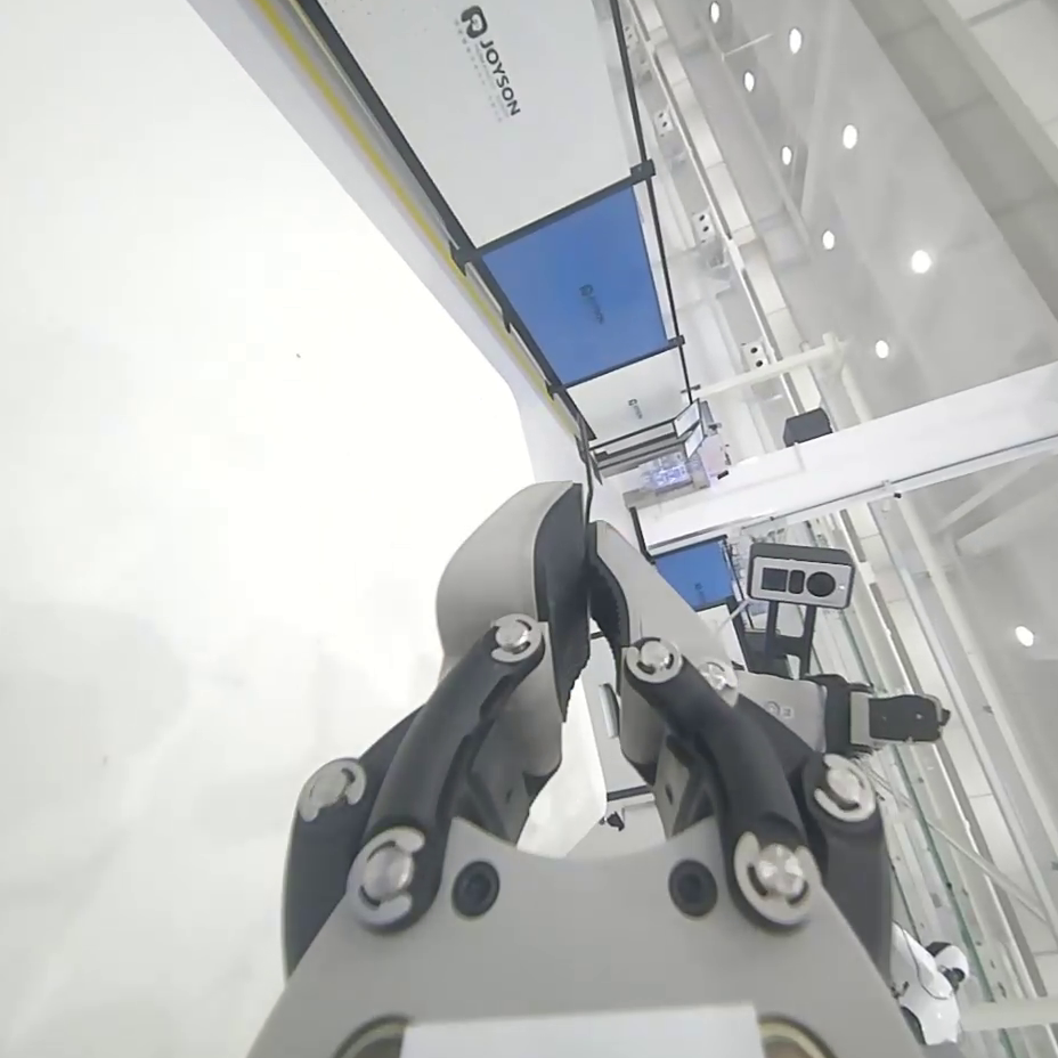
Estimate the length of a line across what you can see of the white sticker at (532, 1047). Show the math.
Real size ≈ 3.2 cm
Edges: (403, 1047), (761, 1047)
Size in pixels = 761 − 403 = 358 px
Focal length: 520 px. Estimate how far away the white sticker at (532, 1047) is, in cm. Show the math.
Distance = focal length × real size / size in pixels = 520 × 3.2 / 358 = 4.6 cm
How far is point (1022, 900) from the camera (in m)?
3.797
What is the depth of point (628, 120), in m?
2.208
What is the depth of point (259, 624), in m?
0.239
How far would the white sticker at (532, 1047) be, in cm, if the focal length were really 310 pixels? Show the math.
Distance = focal length × real size / size in pixels = 310 × 3.2 / 358 = 2.8 cm
